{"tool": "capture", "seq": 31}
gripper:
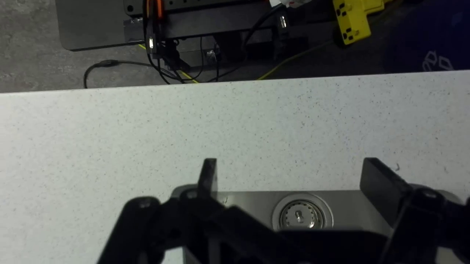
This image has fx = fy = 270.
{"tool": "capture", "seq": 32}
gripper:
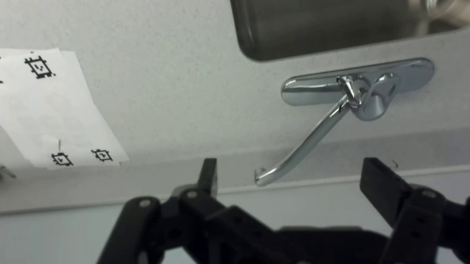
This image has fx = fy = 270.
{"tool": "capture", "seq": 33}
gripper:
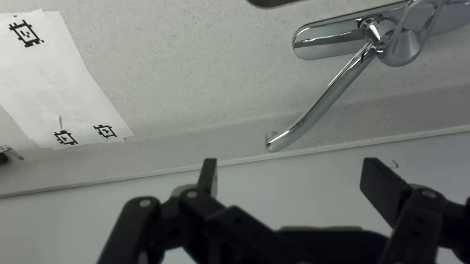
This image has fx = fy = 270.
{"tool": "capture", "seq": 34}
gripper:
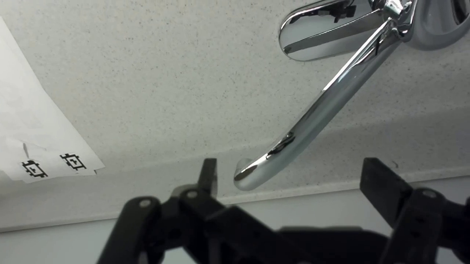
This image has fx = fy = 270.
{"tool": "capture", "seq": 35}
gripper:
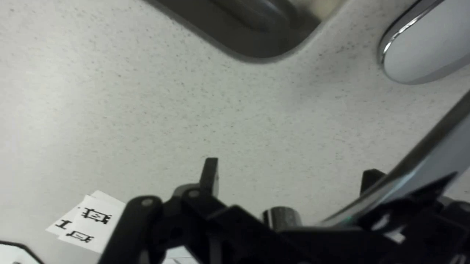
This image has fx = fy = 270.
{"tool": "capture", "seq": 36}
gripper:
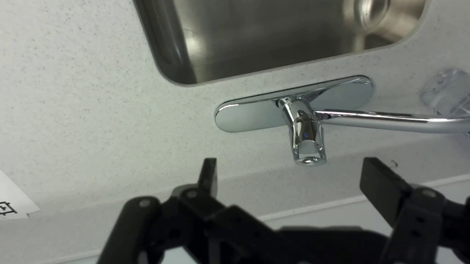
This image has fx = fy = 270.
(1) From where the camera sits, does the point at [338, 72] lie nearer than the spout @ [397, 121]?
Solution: No
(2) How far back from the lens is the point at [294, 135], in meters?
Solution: 0.361 m
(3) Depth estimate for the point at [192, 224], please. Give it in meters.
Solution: 0.113 m
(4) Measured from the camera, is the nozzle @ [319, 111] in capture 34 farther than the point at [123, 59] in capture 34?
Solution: No
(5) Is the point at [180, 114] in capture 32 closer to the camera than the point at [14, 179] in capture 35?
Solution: No
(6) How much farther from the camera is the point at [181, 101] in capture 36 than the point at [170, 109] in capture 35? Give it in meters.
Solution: 0.155 m
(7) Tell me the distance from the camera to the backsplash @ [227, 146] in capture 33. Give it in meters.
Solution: 0.507 m
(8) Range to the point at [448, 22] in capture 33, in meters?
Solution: 0.391 m
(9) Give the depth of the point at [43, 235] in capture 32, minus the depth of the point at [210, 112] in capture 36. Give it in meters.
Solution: 0.105 m
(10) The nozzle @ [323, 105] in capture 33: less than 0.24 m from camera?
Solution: No
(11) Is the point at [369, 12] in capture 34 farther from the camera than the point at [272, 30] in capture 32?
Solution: No
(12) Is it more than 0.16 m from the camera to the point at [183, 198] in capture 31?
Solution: No
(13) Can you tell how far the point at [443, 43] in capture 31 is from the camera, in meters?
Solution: 0.867 m
